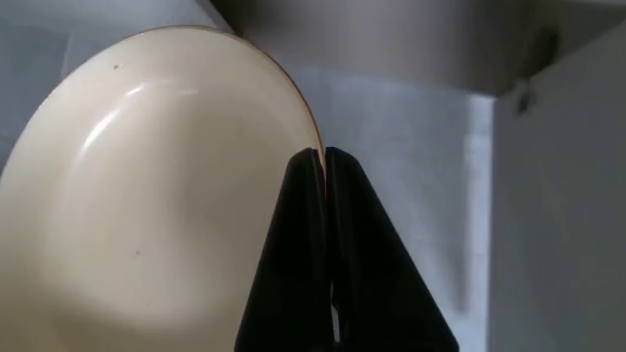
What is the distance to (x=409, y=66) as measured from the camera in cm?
60.7

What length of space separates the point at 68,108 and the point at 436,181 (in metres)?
0.623

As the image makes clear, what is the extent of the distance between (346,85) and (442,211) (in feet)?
0.930

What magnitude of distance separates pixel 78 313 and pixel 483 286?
665 mm

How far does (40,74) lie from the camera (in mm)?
724

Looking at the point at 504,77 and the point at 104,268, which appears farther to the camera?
the point at 504,77

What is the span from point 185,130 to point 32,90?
0.740 metres

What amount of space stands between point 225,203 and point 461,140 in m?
0.605

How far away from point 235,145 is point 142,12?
1.440 ft

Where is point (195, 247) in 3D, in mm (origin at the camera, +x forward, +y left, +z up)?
(170, 52, -32)

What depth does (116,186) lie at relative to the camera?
0.178 metres

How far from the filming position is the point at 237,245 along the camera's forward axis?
0.164 m

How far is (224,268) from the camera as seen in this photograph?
0.164 meters

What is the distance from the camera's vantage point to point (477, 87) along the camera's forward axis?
0.606 meters

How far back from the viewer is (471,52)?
582 mm

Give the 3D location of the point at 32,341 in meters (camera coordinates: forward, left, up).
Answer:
(0.148, 0.111, -0.066)

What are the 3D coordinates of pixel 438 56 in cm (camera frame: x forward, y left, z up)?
(59.6, -19.0, 18.3)

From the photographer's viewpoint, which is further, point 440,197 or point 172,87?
point 440,197

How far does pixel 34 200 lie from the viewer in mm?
169

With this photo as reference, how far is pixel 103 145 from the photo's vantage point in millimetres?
180

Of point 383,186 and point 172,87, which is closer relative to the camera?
point 172,87
